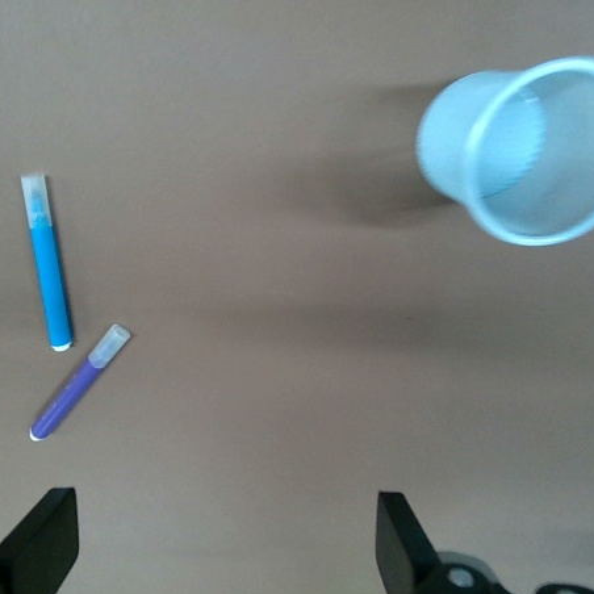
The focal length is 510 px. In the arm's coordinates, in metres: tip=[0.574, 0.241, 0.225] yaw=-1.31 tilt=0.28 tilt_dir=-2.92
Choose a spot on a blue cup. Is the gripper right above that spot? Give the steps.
Blue cup: at (542, 147)
Going straight down, the gripper lands at: (252, 275)
Offset right in the picture: about 0.191 m
Offset up in the picture: about 0.092 m
Picture right, in the arm's axes = (cos(yaw), sin(yaw)) = (cos(-1.31), sin(-1.31)) = (0.258, -0.966)
Picture up, in the arm's axes = (-sin(yaw), cos(yaw)) = (0.966, 0.258)
Move = offset right * picture right + offset up * picture up = 0.191 * (0.258, -0.966) + 0.092 * (0.966, 0.258) = (0.138, -0.161) m
Target = tip + move = (0.574, 0.241) + (0.138, -0.161) = (0.712, 0.080) m
Distance to move = sqrt(0.138^2 + (-0.161)^2) = 0.212 m
Lined up (within 0.02 m)? 0.212 >= 0.02, so no
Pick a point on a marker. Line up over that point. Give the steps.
Marker: at (118, 335)
Going straight down, the gripper lands at: (252, 275)
Offset right in the picture: about -0.103 m
Offset up in the picture: about -0.046 m
Picture right, in the arm's axes = (cos(yaw), sin(yaw)) = (cos(-1.31), sin(-1.31)) = (0.258, -0.966)
Picture up, in the arm's axes = (-sin(yaw), cos(yaw)) = (0.966, 0.258)
Move = offset right * picture right + offset up * picture up = -0.103 * (0.258, -0.966) + (-0.046) * (0.966, 0.258) = (-0.071, 0.088) m
Target = tip + move = (0.574, 0.241) + (-0.071, 0.088) = (0.503, 0.329) m
Distance to move = sqrt((-0.071)^2 + 0.088^2) = 0.113 m
Lined up before moving (within 0.02 m)? 0.113 >= 0.02, so no
